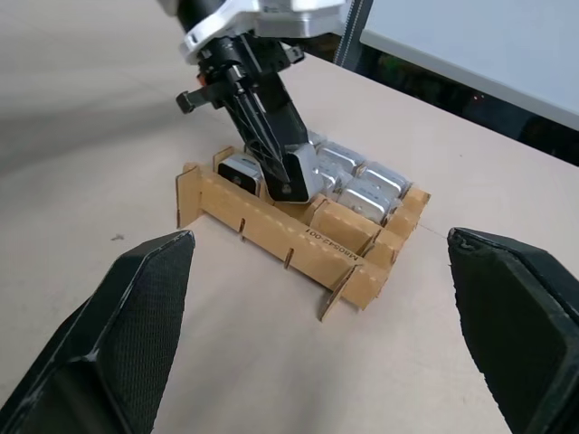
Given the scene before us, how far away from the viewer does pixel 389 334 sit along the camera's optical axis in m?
0.26

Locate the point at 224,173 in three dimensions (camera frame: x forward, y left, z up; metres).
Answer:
(0.294, 0.049, 0.034)

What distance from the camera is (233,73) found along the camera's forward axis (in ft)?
0.74

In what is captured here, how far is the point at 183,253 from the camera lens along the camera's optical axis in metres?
0.09

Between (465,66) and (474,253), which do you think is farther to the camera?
(465,66)

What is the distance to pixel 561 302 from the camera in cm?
6.1

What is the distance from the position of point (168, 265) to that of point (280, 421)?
0.16 metres

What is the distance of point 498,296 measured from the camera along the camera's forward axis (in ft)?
0.24

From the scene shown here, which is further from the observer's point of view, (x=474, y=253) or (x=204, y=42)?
(x=204, y=42)

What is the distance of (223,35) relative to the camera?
0.721 feet

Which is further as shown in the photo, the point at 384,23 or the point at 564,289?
the point at 384,23

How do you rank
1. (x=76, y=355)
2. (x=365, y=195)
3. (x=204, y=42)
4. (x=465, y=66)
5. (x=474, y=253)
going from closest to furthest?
(x=76, y=355) < (x=474, y=253) < (x=204, y=42) < (x=365, y=195) < (x=465, y=66)

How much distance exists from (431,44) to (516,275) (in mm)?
869

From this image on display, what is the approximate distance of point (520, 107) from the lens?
2.475ft

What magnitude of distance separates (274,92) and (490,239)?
0.669 feet

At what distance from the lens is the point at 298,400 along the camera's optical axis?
0.696 feet

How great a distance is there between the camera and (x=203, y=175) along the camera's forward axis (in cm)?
28.6

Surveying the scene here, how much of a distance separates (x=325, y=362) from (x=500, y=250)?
0.18 meters

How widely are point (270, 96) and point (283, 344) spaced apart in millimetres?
172

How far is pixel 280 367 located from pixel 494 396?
0.17 m

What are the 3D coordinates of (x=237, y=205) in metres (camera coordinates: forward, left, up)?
(0.286, 0.037, 0.007)

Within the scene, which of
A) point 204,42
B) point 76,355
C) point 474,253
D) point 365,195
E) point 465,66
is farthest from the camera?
point 465,66

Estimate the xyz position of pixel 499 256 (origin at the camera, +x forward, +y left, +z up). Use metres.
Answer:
(0.074, -0.045, -0.009)
